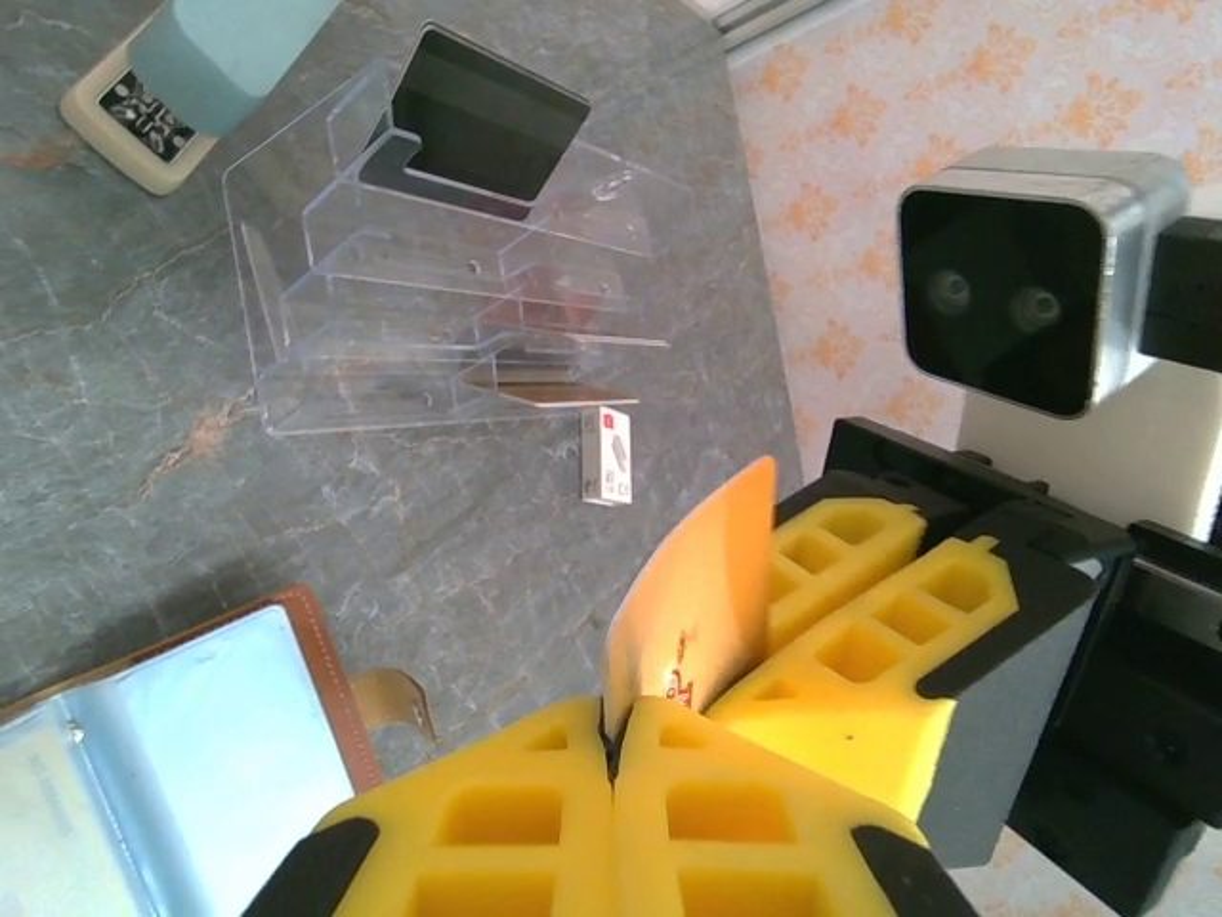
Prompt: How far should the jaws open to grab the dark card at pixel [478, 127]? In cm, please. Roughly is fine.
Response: 5 cm

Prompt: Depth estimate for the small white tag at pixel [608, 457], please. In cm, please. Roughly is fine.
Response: 44 cm

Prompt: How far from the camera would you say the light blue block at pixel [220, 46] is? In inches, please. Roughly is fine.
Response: 9 in

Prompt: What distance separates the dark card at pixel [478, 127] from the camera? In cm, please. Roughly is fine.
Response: 26 cm

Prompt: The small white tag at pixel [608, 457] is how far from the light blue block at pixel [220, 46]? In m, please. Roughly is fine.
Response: 0.28 m

